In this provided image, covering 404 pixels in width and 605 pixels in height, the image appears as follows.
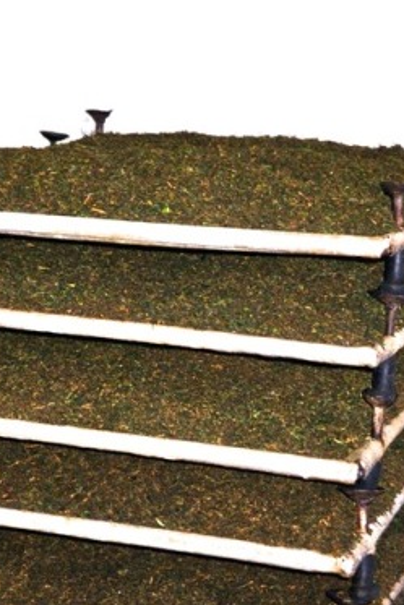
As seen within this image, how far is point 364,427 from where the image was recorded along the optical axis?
3.76 m

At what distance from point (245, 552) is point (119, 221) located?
32.3 inches

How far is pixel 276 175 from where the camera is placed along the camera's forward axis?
3899 millimetres

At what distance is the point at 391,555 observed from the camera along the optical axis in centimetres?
427

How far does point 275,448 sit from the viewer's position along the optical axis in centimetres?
365

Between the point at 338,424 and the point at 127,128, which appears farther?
the point at 127,128

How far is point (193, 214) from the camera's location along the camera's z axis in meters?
3.70

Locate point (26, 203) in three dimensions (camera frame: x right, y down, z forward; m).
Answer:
(-0.42, -0.24, 3.79)

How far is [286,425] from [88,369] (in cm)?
57

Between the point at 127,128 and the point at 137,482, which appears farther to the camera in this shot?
the point at 127,128

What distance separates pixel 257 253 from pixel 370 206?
0.48 metres

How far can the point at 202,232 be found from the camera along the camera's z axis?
363 cm

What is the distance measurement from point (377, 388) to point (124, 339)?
61cm

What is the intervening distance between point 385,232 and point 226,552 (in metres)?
0.83

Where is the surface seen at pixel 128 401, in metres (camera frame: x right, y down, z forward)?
(-0.18, 0.24, 3.83)

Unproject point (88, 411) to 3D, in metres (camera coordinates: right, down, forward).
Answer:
(-0.27, 0.26, 3.81)

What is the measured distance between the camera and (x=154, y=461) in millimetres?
4072

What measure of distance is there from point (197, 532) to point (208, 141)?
4.40 feet

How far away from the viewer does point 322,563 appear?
11.9 feet

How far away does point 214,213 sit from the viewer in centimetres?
370
